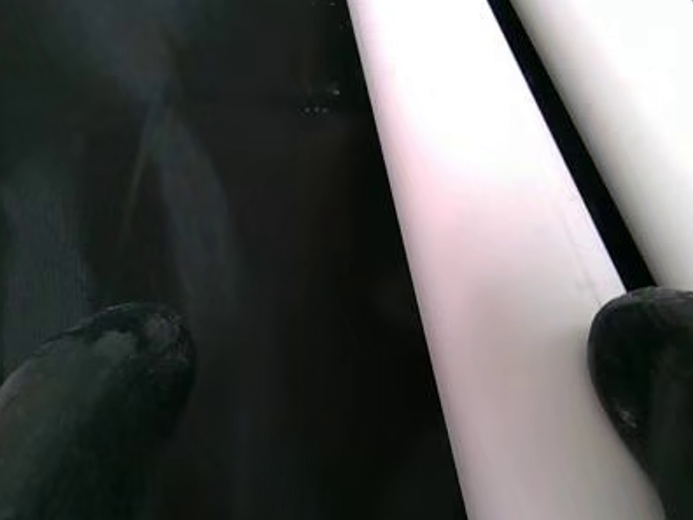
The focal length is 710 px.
Q1. pixel [471, 86] or pixel [305, 128] nearer to camera
Return JSON.
A1. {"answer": "pixel [471, 86]"}

Q2. Hey, which is nearer the camera, the inner loose leg seen at [462, 186] or pixel [209, 244]? Return JSON.
A2. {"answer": "inner loose leg seen at [462, 186]"}

Q3. Quick check: how far is pixel [209, 244] from the inner loose leg seen at [462, 186]? Answer in inches. No need to be exact. Return JSON.
A3. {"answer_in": 2}

Q4. Judging by depth only, is pixel [615, 35] nearer to the viewer than pixel [60, 58]? Return JSON.
A4. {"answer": true}

